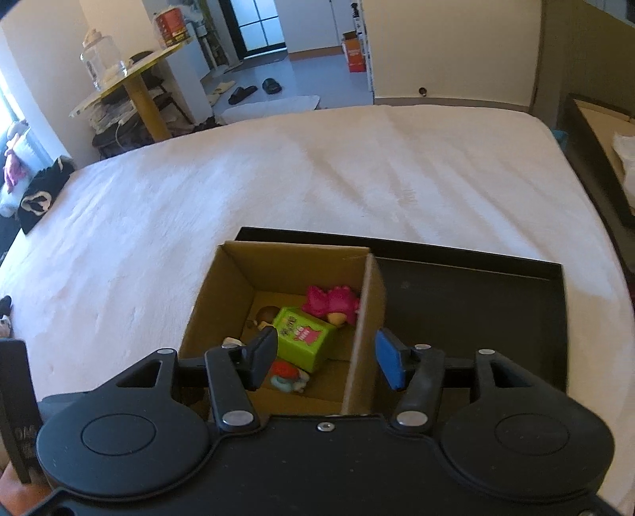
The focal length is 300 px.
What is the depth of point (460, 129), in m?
0.49
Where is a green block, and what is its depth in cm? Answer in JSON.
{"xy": [303, 335], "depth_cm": 25.6}
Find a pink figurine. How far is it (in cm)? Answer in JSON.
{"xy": [338, 305], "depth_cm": 28.7}
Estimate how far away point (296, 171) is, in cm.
49.9
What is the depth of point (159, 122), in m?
0.95
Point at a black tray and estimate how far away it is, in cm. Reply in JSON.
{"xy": [461, 301], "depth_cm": 30.5}
